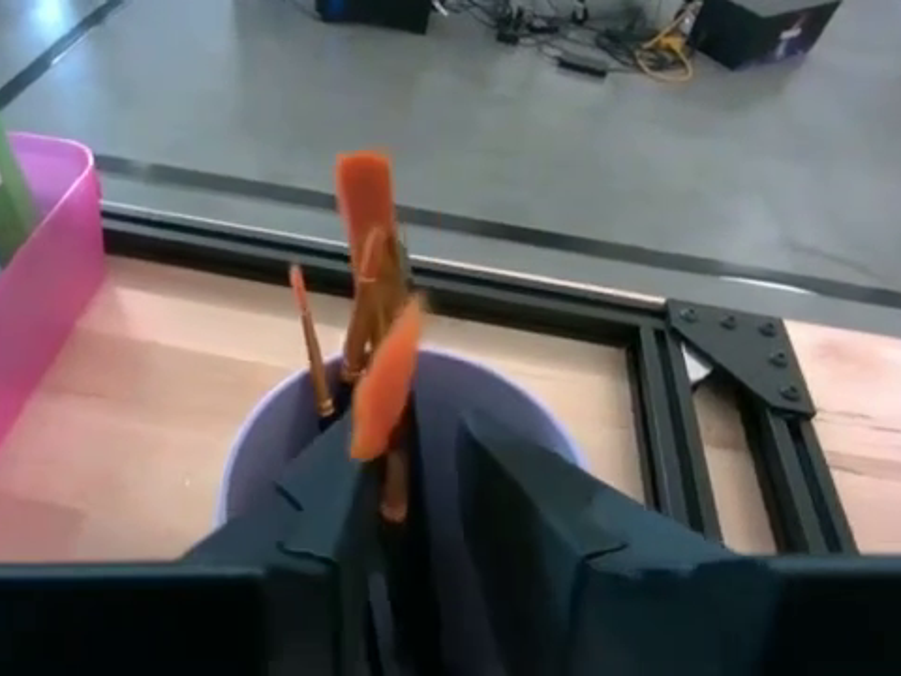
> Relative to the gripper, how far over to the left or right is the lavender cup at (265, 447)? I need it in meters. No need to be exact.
Roughly 0.03m left.
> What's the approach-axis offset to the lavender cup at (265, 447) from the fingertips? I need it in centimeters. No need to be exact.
Looks like 2cm.
